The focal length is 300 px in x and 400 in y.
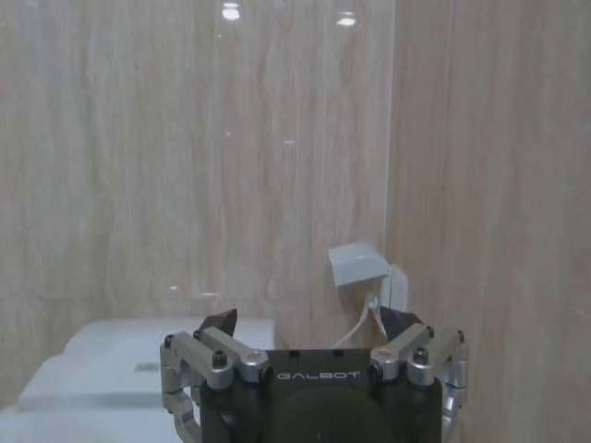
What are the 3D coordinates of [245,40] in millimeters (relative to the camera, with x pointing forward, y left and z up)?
(660, 116, 311)

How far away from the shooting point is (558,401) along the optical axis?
26.6cm

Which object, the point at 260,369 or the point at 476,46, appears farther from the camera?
the point at 476,46

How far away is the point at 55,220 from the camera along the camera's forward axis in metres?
0.688

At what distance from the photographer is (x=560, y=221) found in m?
0.269

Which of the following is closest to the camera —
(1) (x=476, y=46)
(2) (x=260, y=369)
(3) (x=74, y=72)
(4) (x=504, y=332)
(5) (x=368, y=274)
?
(2) (x=260, y=369)

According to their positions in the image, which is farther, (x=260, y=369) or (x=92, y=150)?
(x=92, y=150)

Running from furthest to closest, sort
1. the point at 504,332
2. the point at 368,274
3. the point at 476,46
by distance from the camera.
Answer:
the point at 368,274
the point at 476,46
the point at 504,332

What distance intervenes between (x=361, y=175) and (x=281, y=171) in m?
0.189

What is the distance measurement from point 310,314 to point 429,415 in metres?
0.629

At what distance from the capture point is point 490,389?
35.1 cm

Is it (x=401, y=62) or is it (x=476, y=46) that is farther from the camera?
(x=401, y=62)

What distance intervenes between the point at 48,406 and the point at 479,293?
0.614 m

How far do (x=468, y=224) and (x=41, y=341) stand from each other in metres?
0.934

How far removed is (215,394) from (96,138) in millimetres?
720

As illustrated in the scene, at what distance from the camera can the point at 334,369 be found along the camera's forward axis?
0.135m

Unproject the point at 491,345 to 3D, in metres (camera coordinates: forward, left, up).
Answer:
(0.350, -0.231, -0.107)

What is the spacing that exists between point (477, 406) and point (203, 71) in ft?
2.231

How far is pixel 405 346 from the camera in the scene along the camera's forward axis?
13.9 cm

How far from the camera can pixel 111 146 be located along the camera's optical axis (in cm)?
67.4

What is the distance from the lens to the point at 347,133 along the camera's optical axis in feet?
2.268

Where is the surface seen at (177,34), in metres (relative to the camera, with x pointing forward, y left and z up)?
(0.655, 0.265, 0.318)

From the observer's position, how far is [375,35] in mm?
671
